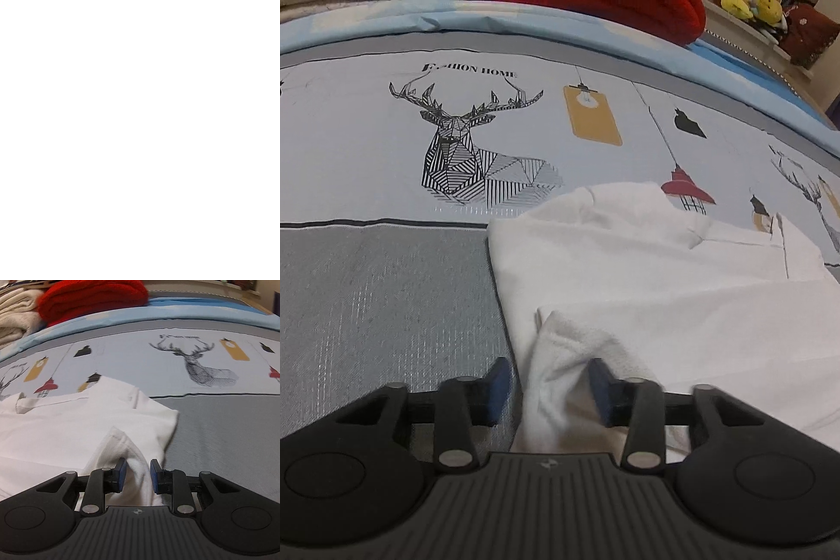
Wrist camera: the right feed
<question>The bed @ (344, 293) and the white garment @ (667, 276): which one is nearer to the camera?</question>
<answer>bed</answer>
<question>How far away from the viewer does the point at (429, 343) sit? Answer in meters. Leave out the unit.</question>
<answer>0.190</answer>
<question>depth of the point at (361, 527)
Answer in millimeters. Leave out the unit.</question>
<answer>34</answer>
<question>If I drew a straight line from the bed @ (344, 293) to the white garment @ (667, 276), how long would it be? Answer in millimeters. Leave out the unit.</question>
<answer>238</answer>
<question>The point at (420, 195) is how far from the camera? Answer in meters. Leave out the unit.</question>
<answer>0.238</answer>
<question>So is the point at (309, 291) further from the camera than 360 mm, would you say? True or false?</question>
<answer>False.</answer>
